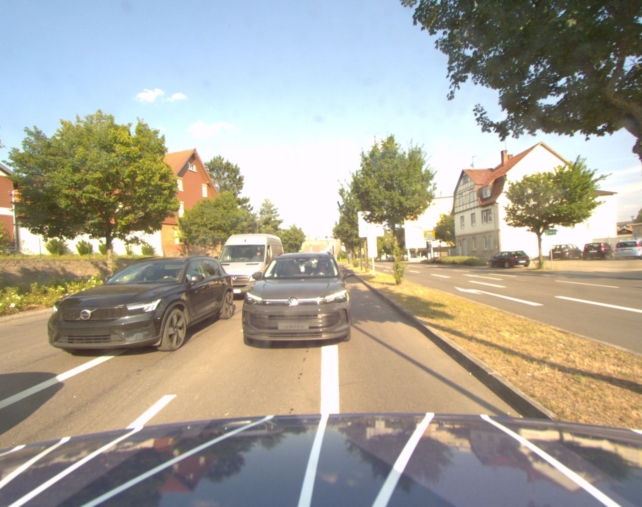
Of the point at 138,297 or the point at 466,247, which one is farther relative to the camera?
the point at 466,247

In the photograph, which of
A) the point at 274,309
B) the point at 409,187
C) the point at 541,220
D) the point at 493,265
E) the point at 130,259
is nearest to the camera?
the point at 274,309

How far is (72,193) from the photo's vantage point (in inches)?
581

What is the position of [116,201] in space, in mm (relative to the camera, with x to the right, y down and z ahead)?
(-10988, -2801, 16992)

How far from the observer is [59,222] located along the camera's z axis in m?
13.4

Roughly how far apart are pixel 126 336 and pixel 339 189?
2128 cm

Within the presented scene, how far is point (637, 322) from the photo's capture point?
6532 millimetres

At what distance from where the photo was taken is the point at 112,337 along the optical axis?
4531 millimetres

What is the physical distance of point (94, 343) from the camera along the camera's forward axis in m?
4.44

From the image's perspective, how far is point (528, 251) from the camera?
105 feet

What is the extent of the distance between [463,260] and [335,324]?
33167mm

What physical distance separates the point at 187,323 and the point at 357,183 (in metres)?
8.98

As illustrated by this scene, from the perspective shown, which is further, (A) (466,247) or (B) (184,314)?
(A) (466,247)

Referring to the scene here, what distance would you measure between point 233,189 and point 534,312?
42167mm

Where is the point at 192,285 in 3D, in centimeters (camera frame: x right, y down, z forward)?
(-248, 62, 606)

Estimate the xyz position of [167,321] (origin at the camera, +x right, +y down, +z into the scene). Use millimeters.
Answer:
(-2524, 1130, 5134)

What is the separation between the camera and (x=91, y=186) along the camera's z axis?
13.4 metres

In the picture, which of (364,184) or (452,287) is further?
(452,287)

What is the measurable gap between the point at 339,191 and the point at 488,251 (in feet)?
70.5

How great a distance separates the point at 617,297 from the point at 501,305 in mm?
4276

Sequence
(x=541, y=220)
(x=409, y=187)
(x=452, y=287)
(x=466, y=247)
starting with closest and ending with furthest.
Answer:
(x=409, y=187), (x=452, y=287), (x=541, y=220), (x=466, y=247)

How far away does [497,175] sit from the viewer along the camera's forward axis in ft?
115

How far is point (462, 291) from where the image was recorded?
12.6m
